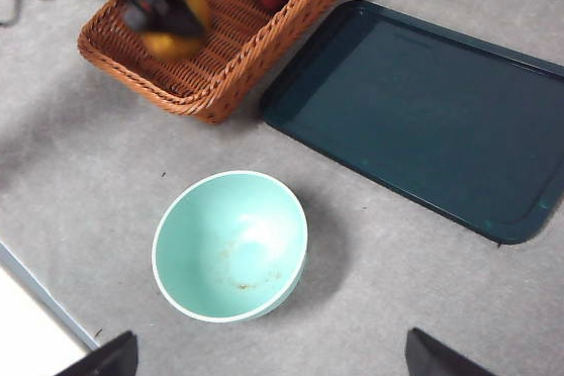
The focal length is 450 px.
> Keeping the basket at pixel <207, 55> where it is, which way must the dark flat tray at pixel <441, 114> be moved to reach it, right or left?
left
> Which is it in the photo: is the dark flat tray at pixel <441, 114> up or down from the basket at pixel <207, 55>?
down
